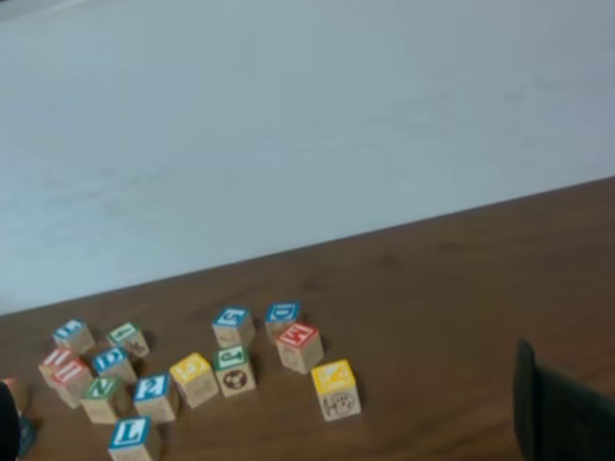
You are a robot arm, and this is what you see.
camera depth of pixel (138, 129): 0.576 metres.
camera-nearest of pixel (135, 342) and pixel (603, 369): Pixel (603, 369).
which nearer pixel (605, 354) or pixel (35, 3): Pixel (605, 354).
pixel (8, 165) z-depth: 0.577 metres.
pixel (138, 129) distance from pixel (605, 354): 0.516 metres.
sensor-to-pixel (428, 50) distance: 0.572 metres.
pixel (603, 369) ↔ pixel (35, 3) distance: 0.654 metres.
